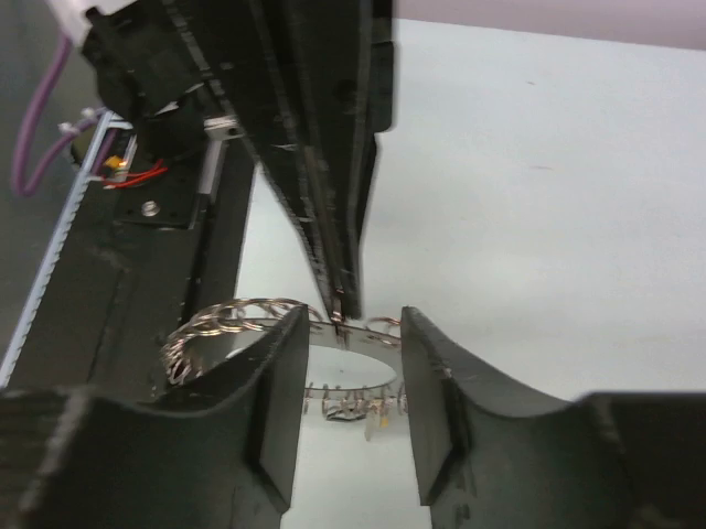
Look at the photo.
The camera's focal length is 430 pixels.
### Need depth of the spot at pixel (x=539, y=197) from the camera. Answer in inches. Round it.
18in

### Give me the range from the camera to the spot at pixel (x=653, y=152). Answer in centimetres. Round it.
51cm

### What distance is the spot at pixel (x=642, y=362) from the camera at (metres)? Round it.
0.39m

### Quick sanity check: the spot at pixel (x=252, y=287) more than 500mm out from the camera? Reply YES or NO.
NO

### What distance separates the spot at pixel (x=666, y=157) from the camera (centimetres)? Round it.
51cm

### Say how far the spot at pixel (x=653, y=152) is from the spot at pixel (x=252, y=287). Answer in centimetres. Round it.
49cm

